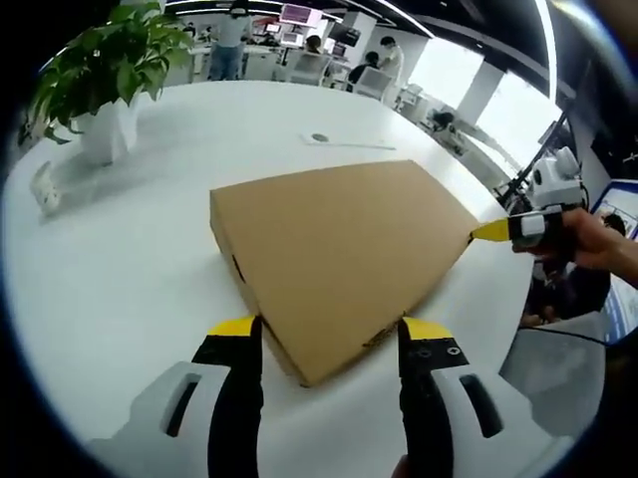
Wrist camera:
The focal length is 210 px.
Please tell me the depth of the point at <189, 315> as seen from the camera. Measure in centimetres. Somewhere near 16.1 centimeters.
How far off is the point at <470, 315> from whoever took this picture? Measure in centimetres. The camera is 25.8 centimeters from the point at <470, 315>.
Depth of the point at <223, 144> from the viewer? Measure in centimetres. Roughly 34.3 centimeters from the viewpoint.
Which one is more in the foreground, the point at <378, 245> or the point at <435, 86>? Should be the point at <378, 245>.
